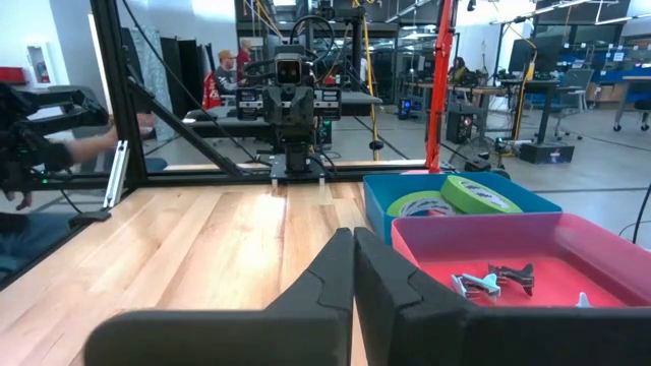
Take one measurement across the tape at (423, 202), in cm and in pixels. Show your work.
True span: about 8.7 cm
Edge pixels: (390, 204), (446, 203)
Apparent span = sqrt((446 - 390)^2 + (204 - 203)^2) = 56 px
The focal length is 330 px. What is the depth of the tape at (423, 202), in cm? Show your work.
Depth = focal length * true span / apparent span = 330 * 8.7 / 56 = 51.3 cm
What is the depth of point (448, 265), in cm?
43.6
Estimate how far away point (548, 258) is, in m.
0.449
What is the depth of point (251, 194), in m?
0.697
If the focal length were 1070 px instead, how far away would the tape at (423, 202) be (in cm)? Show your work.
Depth = focal length * true span / apparent span = 1070 * 8.7 / 56 = 166.2 cm
